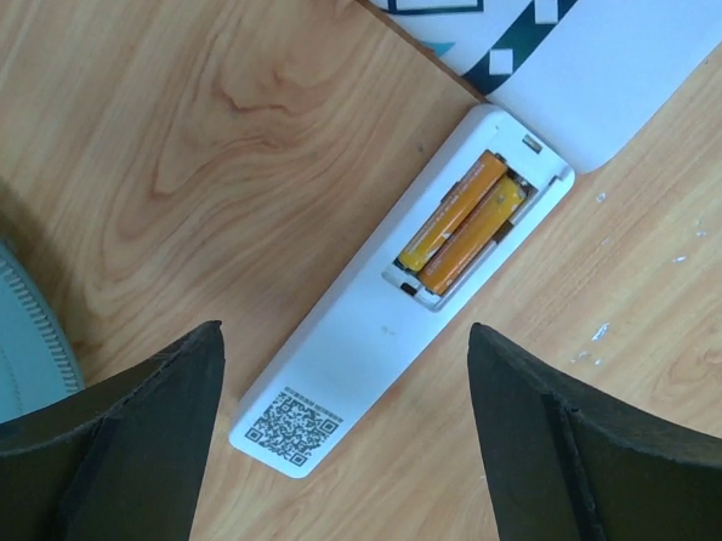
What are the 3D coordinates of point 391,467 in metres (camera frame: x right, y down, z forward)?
(0.013, 0.085, 0.226)

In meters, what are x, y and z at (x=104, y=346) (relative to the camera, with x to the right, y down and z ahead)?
(-0.099, 0.029, 0.199)

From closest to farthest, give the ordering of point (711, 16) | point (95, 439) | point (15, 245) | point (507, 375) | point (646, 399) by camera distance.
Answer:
point (95, 439), point (507, 375), point (711, 16), point (15, 245), point (646, 399)

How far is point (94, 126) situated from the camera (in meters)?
0.166

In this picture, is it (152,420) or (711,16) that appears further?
(711,16)

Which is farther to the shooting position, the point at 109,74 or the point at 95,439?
the point at 109,74

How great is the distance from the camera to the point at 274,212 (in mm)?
180

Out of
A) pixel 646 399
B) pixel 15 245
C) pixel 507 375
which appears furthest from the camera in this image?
pixel 646 399

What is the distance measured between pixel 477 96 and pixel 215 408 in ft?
0.406

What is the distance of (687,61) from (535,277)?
0.081 m

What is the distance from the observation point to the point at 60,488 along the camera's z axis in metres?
0.062

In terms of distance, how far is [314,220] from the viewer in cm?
18.1

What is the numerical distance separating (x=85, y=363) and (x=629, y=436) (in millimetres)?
193

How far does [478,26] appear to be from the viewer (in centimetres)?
14.9

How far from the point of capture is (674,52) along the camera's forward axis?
157mm

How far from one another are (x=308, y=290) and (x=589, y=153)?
0.104m

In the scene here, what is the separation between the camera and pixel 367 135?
170mm

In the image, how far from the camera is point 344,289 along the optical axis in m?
0.170

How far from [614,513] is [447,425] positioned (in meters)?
0.151

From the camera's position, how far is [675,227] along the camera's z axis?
185mm

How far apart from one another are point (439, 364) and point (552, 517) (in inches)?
4.55

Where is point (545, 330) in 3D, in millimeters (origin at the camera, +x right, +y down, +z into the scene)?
(70, 23, 201)
